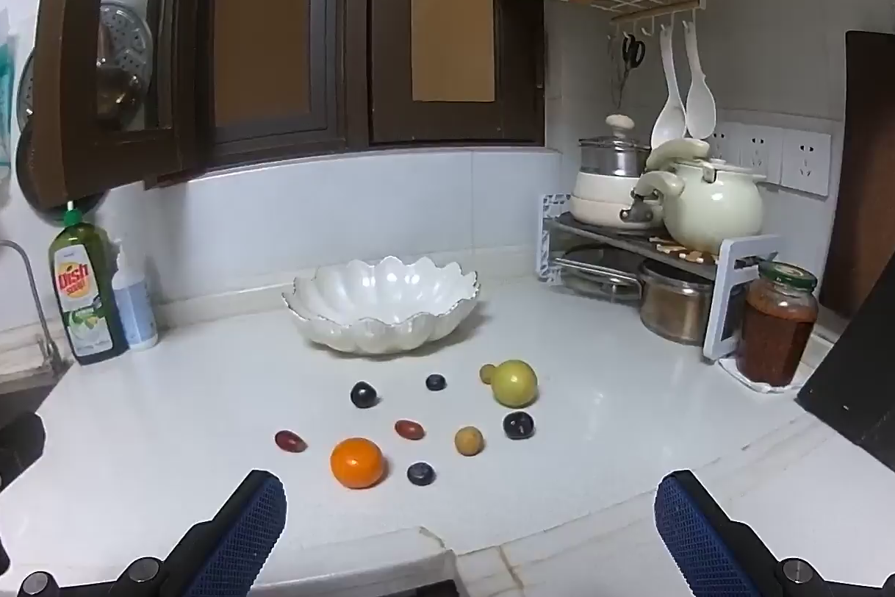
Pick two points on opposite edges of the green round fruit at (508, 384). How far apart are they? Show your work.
Real size ≈ 4.7 cm
Opposite edges: (491, 384), (537, 384)
Size in the image = 537 - 491 = 46 px
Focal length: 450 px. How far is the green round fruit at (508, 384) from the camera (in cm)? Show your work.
Depth = focal length · real size / size in the image = 450 · 4.7 / 46 = 46.0 cm
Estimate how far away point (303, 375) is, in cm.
53.6
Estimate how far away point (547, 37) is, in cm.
77.1
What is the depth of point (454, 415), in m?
0.46
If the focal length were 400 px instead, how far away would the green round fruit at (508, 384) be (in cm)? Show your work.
Depth = focal length · real size / size in the image = 400 · 4.7 / 46 = 40.9 cm
